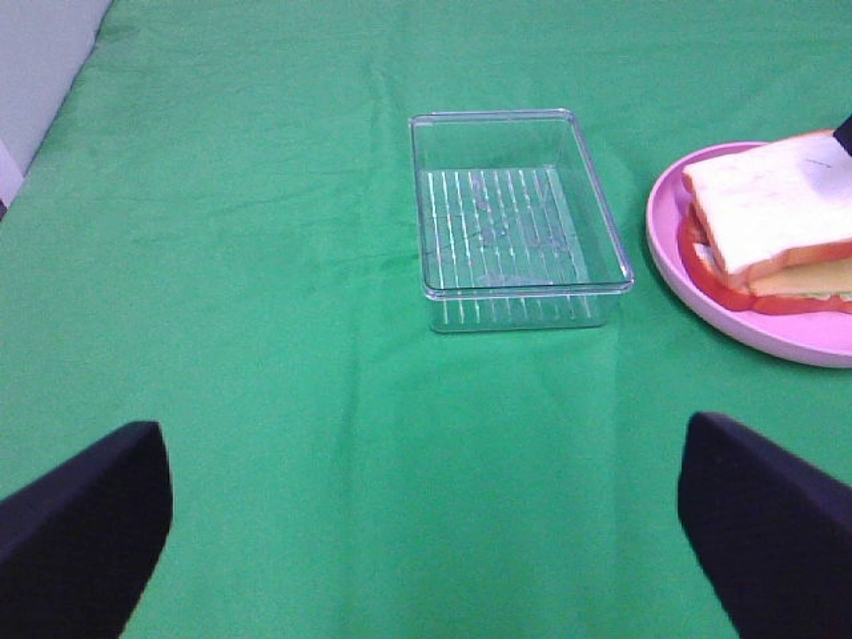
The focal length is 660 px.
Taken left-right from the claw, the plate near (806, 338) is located 25.7 cm to the right.
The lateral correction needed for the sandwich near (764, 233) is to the right.
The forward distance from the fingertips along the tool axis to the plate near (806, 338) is 29.3 cm.
